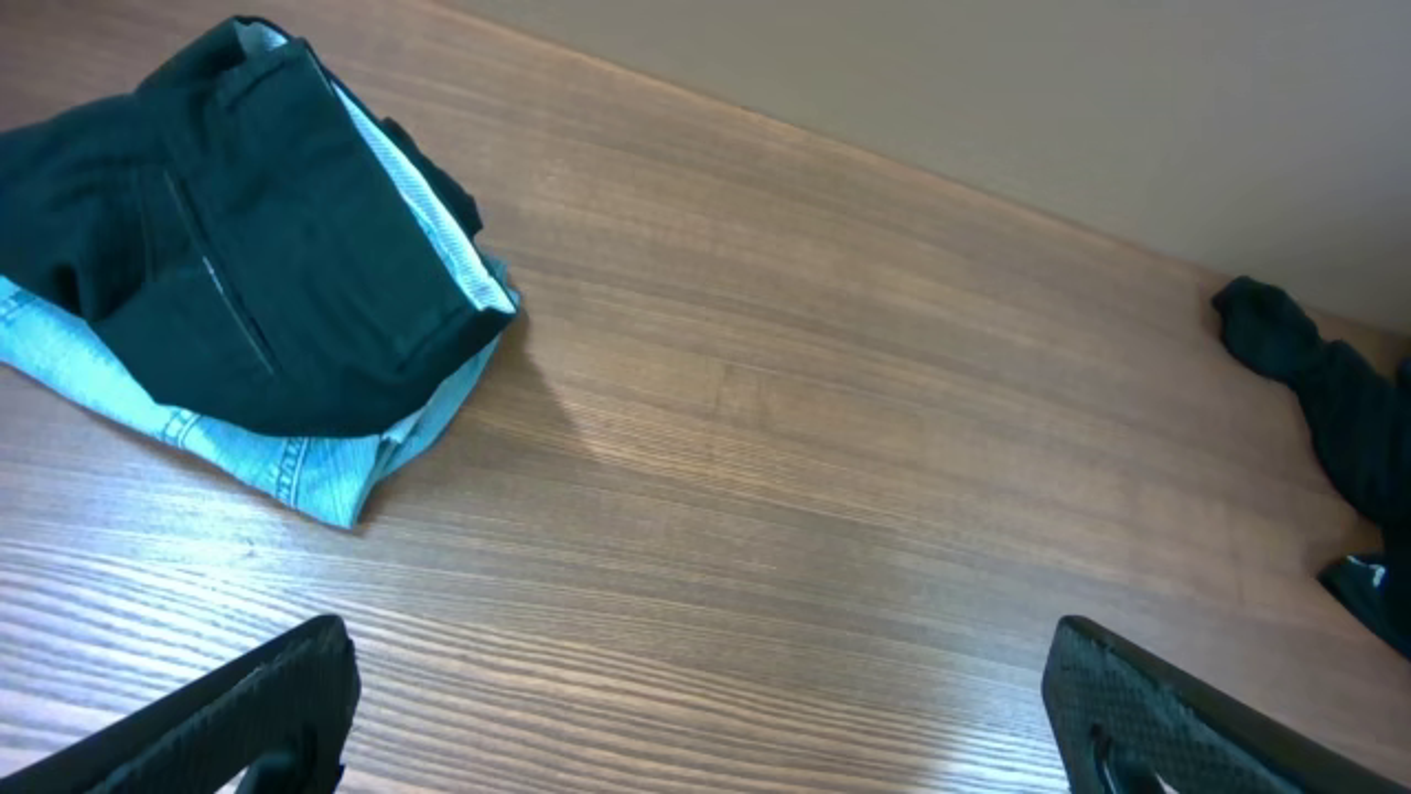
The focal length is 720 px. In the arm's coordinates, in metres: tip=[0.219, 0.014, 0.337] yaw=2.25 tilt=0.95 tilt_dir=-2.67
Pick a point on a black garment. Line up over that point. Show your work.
Black garment: pixel (208, 223)
Spot straight below the gripper: (527, 729)
Error right in the image ~ -0.185 m
Error up in the image ~ 0.217 m
Image right, in the arm's axes = (cos(yaw), sin(yaw)) = (cos(2.25), sin(2.25)) = (-0.628, 0.778)
Image up, in the arm's axes = (-sin(yaw), cos(yaw)) = (-0.778, -0.628)
Move = error right * image right + error up * image up = -0.185 * (-0.628, 0.778) + 0.217 * (-0.778, -0.628) = (-0.053, -0.280) m
New position = tip + move = (0.219, 0.014) + (-0.053, -0.280) = (0.166, -0.266) m
Length of the move = sqrt((-0.053)**2 + (-0.280)**2) = 0.285 m
Already lined up (within 0.02 m)? 0.285 >= 0.02, so no
